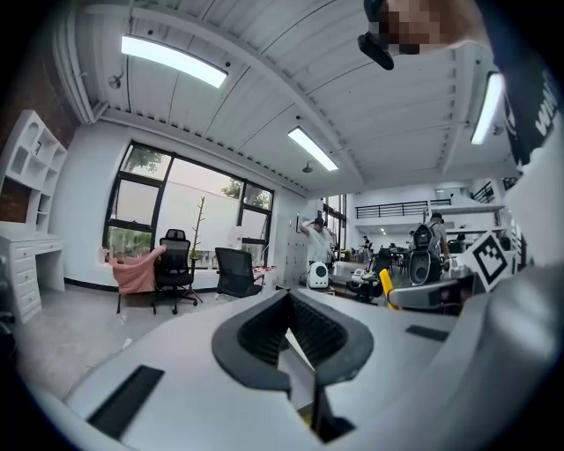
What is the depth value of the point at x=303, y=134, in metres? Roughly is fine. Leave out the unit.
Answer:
1.59
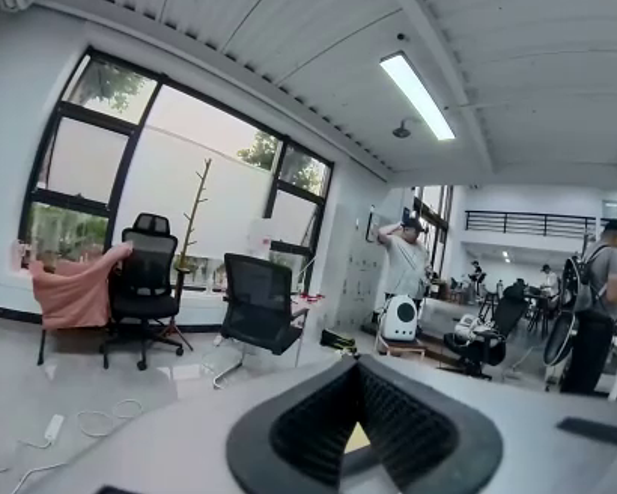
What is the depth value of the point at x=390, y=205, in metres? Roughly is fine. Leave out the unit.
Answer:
4.28
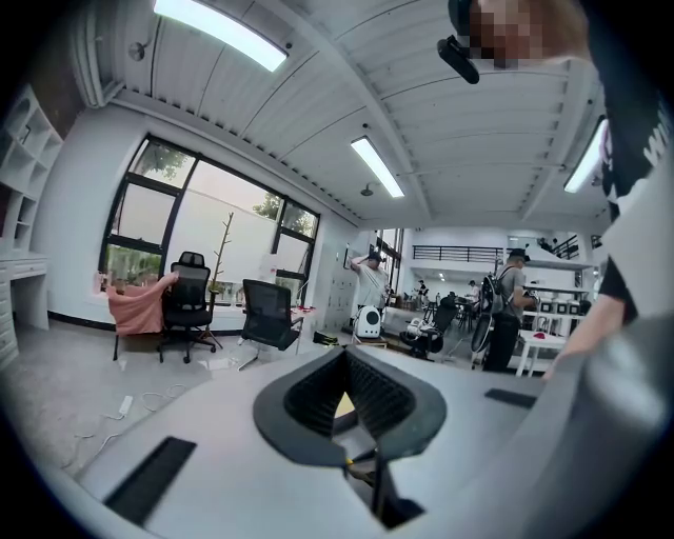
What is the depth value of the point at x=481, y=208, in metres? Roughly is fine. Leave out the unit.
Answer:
2.41
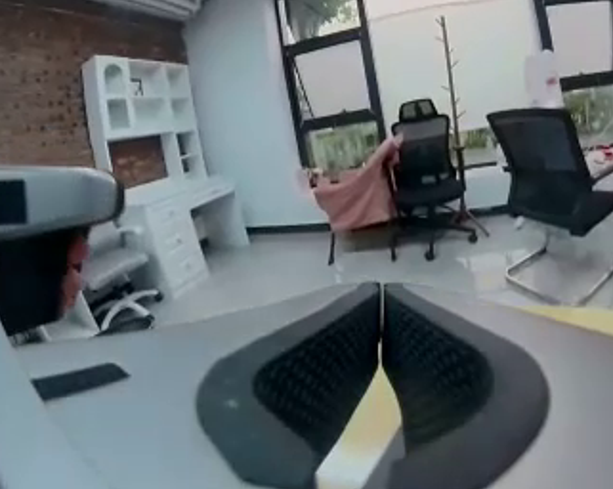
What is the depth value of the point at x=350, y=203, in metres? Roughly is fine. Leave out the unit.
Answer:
2.10
